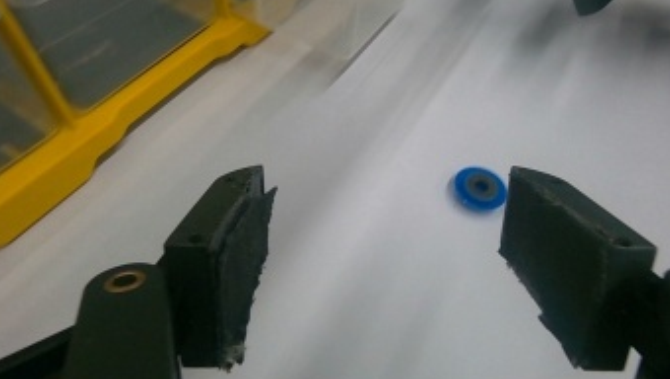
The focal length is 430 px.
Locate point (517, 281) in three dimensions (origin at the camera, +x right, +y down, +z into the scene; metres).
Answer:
(0.091, 0.046, 0.211)

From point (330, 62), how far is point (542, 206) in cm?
24.3

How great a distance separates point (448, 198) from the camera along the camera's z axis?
0.240 metres

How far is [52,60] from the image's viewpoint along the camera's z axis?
202mm

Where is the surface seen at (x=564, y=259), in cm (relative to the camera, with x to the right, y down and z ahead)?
(4.4, 1.3, 8.0)

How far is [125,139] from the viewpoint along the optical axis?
0.843ft

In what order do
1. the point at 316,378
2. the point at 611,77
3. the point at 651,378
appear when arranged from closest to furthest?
1. the point at 651,378
2. the point at 316,378
3. the point at 611,77

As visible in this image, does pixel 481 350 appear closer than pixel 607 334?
No

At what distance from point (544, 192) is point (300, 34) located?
0.725 ft

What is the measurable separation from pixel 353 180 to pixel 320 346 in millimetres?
93

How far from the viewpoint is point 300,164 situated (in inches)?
9.84

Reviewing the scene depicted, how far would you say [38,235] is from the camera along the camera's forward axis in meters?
0.219

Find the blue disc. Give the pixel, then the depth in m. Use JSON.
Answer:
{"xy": [477, 190], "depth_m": 0.234}

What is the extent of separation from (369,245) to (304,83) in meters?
0.129

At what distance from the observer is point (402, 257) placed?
0.713 ft

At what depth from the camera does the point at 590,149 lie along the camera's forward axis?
0.266 metres

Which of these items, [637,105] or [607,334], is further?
[637,105]

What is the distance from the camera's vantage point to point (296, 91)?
28.6 centimetres
